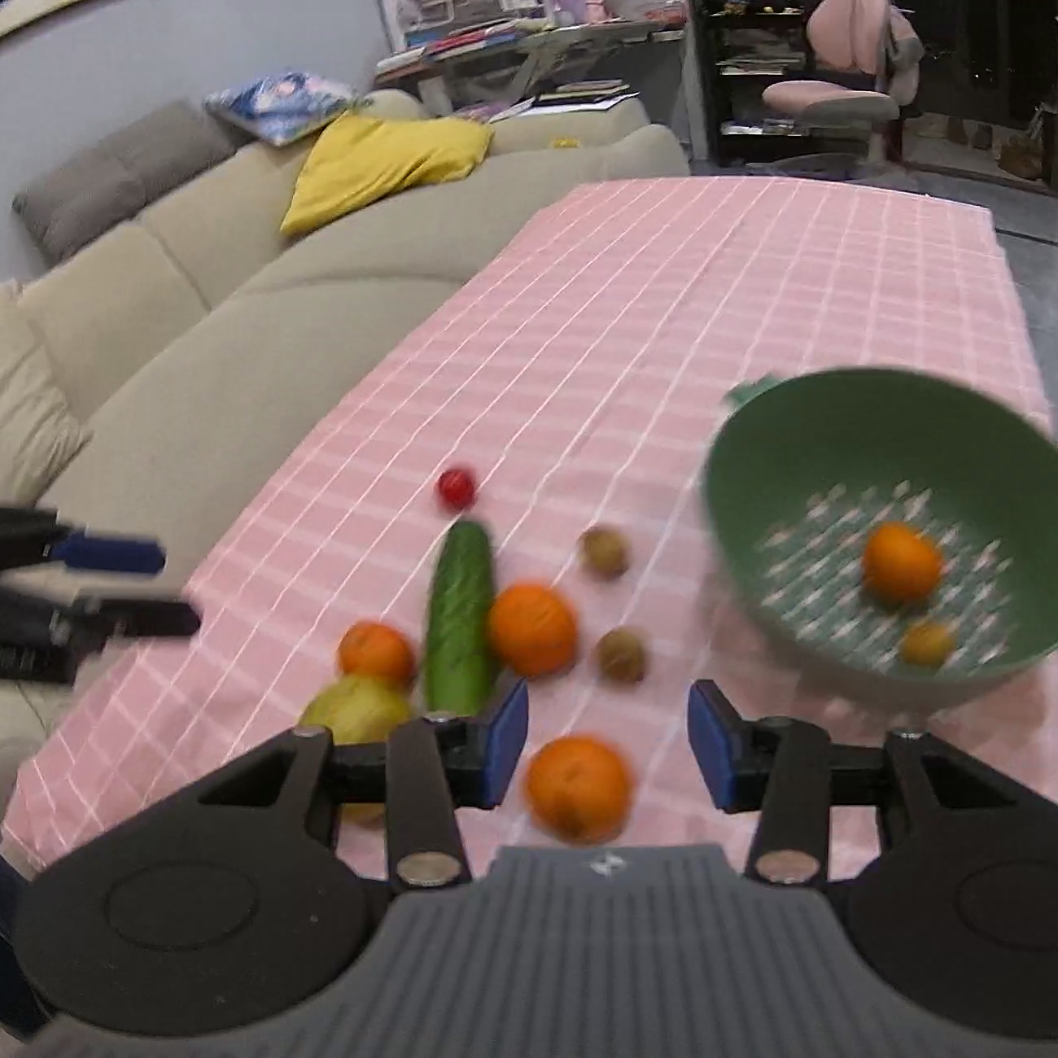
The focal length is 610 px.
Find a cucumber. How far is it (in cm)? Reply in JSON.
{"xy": [457, 655], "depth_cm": 29.3}
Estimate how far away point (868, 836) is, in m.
0.233
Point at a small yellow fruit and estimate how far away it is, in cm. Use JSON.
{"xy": [928, 644], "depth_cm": 26.8}
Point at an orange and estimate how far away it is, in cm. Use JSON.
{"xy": [579, 780], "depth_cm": 24.0}
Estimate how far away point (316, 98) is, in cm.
107.1
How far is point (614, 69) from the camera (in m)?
2.140
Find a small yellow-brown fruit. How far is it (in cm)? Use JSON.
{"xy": [620, 652], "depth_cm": 29.7}
